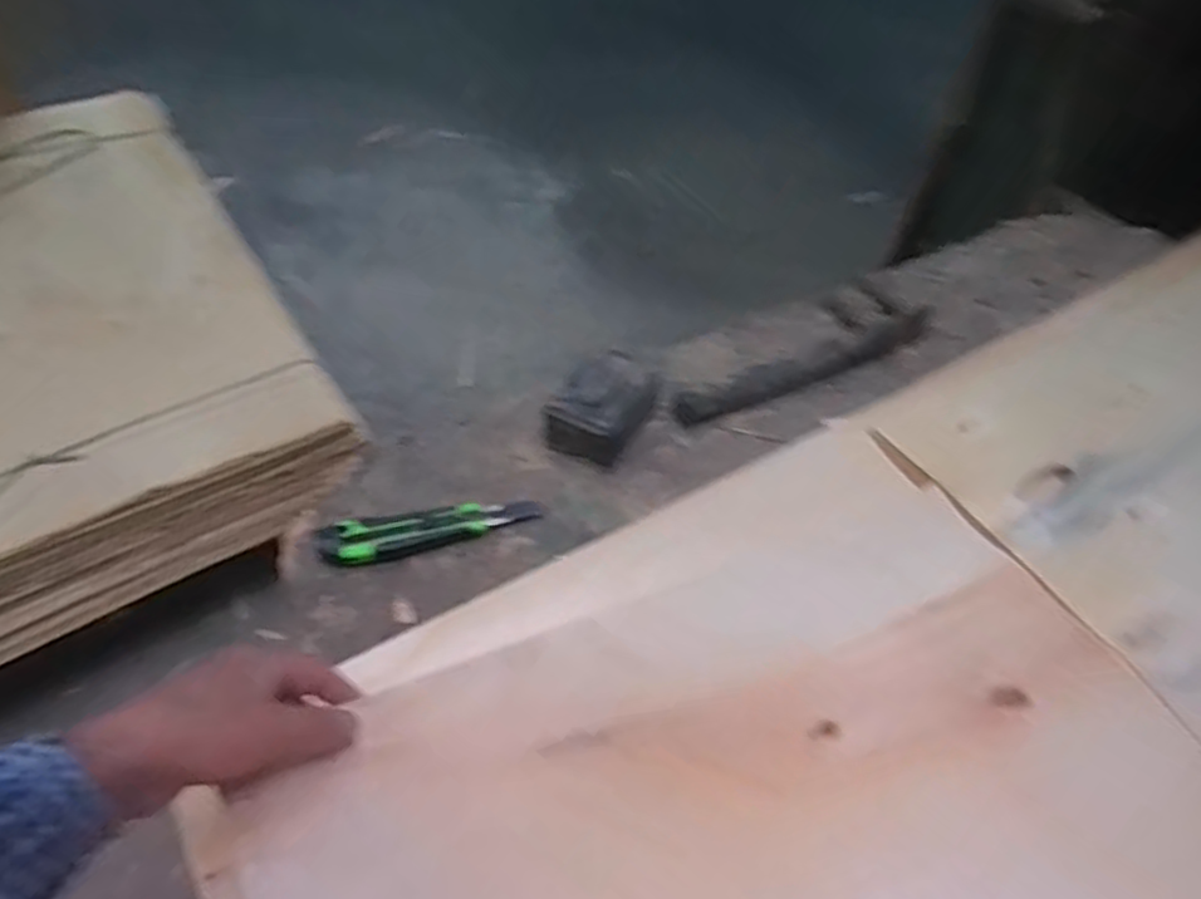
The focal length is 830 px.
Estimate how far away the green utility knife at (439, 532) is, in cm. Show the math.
Opposite edges: (314, 547), (542, 515)
Actual span across the line of sight ≈ 20.5 cm
Span in pixels = √((542 - 314)² + (547 - 515)²) = 230 px
Depth = focal length · actual span / span in pixels = 830 · 20.5 / 230 = 74.0 cm
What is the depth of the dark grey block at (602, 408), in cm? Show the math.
Opposite edges: (631, 356), (558, 452)
Actual span across the line of sight ≈ 11.8 cm
Span in pixels = √((631 - 558)² + (452 - 356)²) = 121 px
Depth = focal length · actual span / span in pixels = 830 · 11.8 / 121 = 80.9 cm
